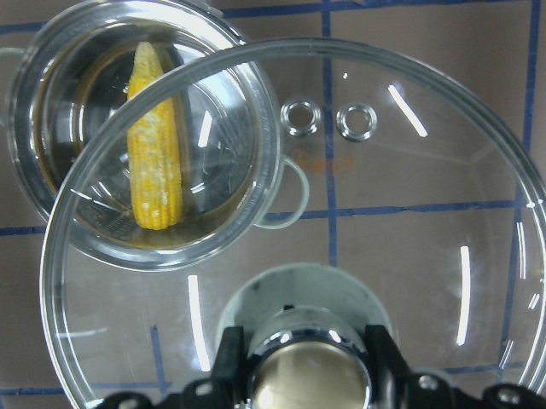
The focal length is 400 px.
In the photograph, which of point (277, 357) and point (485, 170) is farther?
point (485, 170)

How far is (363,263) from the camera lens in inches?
20.07

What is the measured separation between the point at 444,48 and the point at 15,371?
0.697 meters

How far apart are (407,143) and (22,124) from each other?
15.75 inches

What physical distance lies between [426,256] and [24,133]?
46.3cm

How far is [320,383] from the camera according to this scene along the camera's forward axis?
124 millimetres

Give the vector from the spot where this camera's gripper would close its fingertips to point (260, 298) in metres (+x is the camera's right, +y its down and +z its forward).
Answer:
(-0.017, -0.022, -0.012)

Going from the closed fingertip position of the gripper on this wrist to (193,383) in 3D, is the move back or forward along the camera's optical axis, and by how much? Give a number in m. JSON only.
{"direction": "back", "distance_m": 0.048}

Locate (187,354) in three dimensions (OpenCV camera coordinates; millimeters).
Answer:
(-120, 205, 543)

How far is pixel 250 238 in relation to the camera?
1.648 feet

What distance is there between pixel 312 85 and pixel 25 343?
20.20 inches

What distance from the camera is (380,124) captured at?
469mm

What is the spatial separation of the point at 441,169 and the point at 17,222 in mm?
531

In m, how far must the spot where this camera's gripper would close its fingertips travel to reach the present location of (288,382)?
0.037

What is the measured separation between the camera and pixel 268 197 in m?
0.362

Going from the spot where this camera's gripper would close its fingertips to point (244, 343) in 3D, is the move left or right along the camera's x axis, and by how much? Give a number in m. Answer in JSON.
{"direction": "left", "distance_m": 0.023}

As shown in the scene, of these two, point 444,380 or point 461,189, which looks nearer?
point 444,380

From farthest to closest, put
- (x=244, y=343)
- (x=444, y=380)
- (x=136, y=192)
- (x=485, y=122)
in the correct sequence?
(x=136, y=192) → (x=485, y=122) → (x=244, y=343) → (x=444, y=380)

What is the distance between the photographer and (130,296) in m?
0.522

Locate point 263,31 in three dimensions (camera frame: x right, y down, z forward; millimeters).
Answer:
(-13, -195, 445)

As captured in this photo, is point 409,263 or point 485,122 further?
point 409,263

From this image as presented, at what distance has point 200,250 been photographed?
0.370 metres

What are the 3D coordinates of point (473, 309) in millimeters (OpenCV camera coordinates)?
(263, 140, 525)

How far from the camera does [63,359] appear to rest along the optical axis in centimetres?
19.4

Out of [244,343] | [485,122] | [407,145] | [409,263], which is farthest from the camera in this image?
[409,263]

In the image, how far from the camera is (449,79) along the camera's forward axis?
0.177 metres

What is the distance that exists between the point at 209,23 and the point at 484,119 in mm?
238
